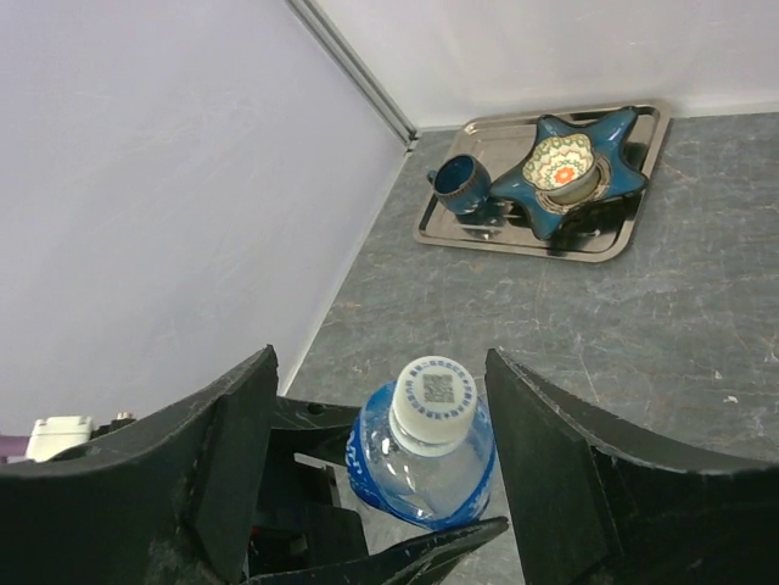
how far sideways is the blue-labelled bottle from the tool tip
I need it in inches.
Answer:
0.6 inches right.
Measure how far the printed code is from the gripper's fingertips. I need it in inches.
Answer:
1.4 inches.
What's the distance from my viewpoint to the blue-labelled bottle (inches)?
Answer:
7.1 inches.
